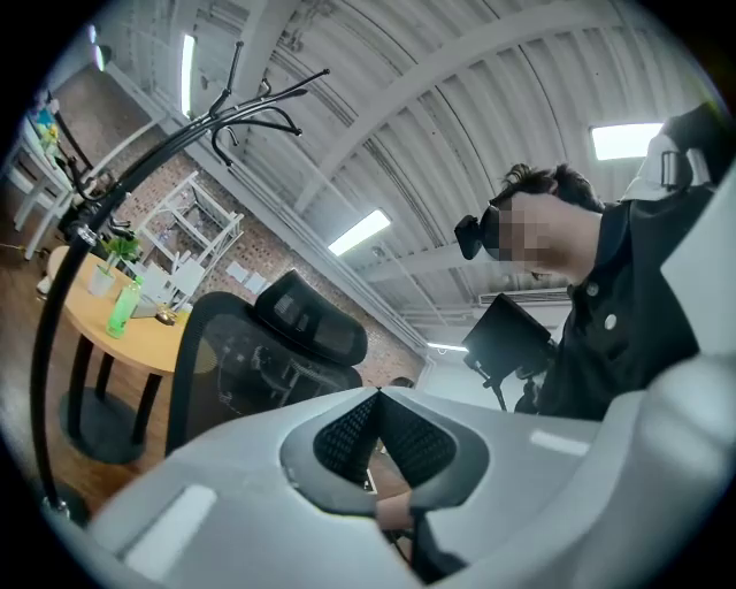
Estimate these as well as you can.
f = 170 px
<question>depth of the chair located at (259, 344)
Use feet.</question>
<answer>1.1 feet.</answer>
